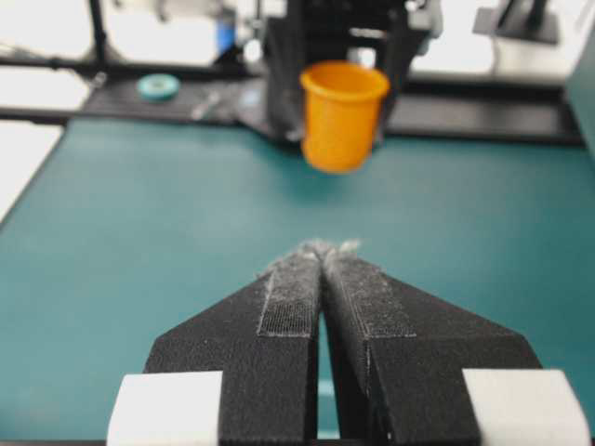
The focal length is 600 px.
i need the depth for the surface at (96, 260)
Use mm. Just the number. 429
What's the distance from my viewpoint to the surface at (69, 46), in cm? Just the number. 69.9
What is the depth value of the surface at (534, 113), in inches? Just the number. 26.1
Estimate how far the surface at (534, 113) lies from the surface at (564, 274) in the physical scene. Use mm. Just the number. 270
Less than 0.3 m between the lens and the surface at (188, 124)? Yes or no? no
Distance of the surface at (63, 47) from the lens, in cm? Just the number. 69.7
